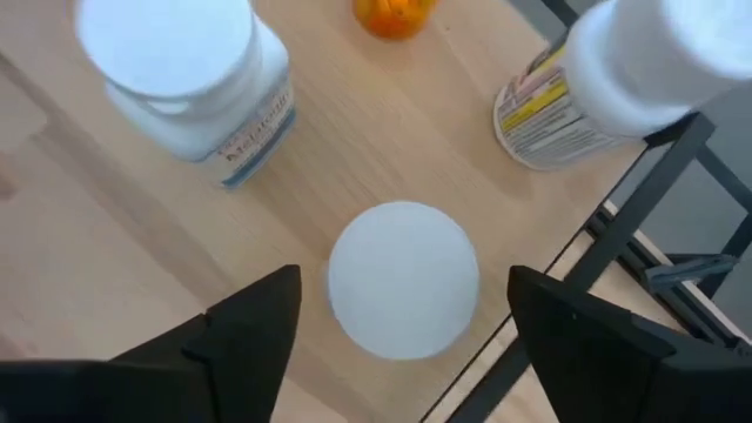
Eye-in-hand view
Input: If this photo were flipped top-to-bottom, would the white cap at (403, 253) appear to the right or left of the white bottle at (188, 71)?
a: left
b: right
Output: b
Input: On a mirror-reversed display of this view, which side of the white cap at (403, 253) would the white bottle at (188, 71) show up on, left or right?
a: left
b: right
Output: b
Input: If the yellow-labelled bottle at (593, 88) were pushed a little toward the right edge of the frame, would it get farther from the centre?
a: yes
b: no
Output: a
